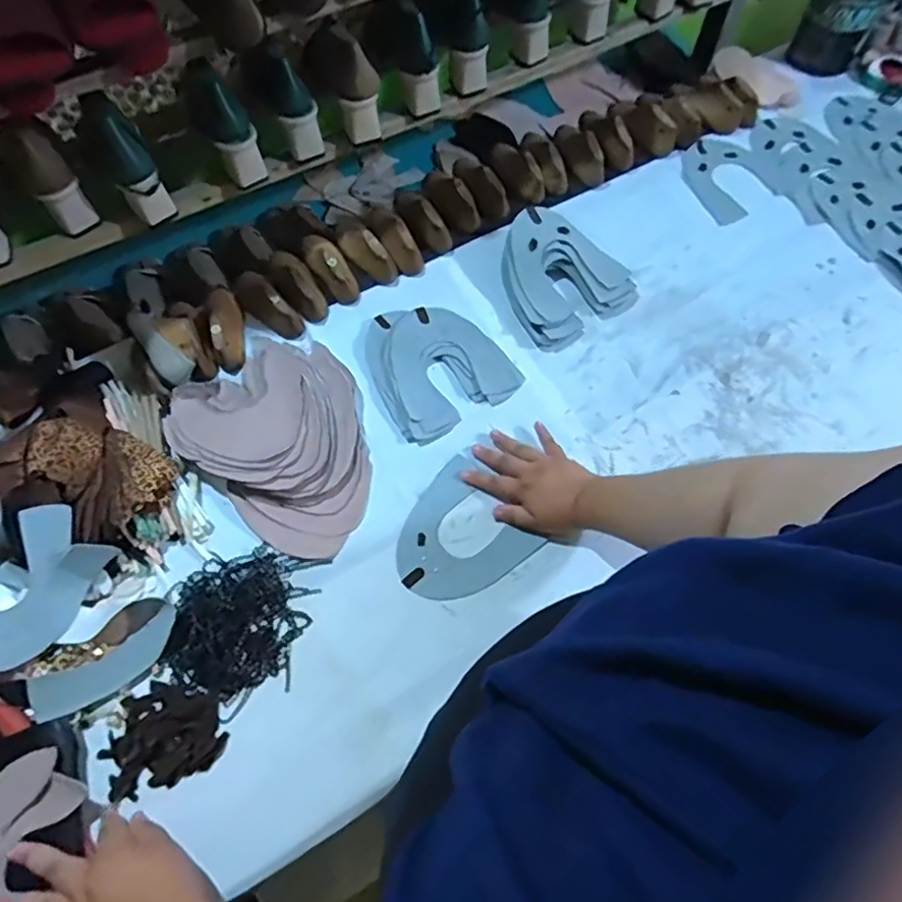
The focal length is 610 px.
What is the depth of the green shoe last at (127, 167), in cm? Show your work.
Opposite edges: (84, 95), (161, 223)
Real span ≈ 18.6 cm
Span in pixels = sqrt((161 - 84)^2 + (223 - 95)^2) = 149 px
Distance from the camera = focal length * real span / span in pixels = 610 * 18.6 / 149 = 76.1 cm
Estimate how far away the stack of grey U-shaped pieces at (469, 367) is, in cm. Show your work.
Opposite edges: (390, 375), (522, 375)
Real span ≈ 18.2 cm
Span in pixels = 522 - 390 = 132 px
Distance from the camera = focal length * real span / span in pixels = 610 * 18.2 / 132 = 84.1 cm
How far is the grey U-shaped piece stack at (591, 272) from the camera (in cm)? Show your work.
Opposite edges: (513, 220), (582, 333)
Real span ≈ 18.7 cm
Span in pixels = sqrt((582 - 513)^2 + (333 - 220)^2) = 132 px
Distance from the camera = focal length * real span / span in pixels = 610 * 18.7 / 132 = 86.4 cm
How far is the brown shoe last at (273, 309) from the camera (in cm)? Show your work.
Opposite edges: (238, 276), (296, 339)
Real span ≈ 12.2 cm
Span in pixels = sqrt((296 - 238)^2 + (339 - 276)^2) = 86 px
Distance from the camera = focal length * real span / span in pixels = 610 * 12.2 / 86 = 86.5 cm
